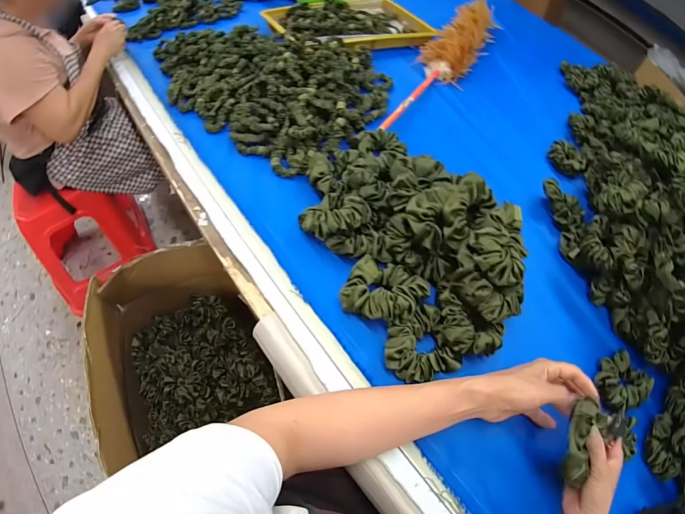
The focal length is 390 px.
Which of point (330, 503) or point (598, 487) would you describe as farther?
point (330, 503)

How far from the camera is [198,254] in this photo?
2.851ft

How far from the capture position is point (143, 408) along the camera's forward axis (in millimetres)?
838

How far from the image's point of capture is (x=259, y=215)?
1.767ft

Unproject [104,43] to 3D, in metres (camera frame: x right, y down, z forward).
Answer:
(-0.568, -0.541, 0.711)

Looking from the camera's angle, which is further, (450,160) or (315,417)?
(450,160)

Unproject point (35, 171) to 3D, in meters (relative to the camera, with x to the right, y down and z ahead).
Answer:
(-0.859, -0.264, 0.822)

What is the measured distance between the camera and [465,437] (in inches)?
15.48

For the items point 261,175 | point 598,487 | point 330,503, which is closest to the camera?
point 598,487

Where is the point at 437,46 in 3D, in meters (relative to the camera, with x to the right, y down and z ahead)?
(0.226, -0.488, 0.782)

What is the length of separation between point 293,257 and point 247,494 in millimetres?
331

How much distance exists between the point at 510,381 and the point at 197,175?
521mm

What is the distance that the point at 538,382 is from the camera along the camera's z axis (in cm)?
34.7

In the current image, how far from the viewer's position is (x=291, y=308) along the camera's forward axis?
467mm

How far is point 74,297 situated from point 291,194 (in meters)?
1.070

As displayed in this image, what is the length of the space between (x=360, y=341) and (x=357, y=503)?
26.6 cm

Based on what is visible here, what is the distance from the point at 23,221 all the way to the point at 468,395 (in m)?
1.161

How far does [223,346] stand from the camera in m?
0.954

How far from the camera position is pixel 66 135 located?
28.10 inches

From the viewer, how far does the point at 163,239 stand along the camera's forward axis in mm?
1408

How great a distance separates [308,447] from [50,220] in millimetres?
984

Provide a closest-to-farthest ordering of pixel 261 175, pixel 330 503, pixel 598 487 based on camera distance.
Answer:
pixel 598 487
pixel 330 503
pixel 261 175
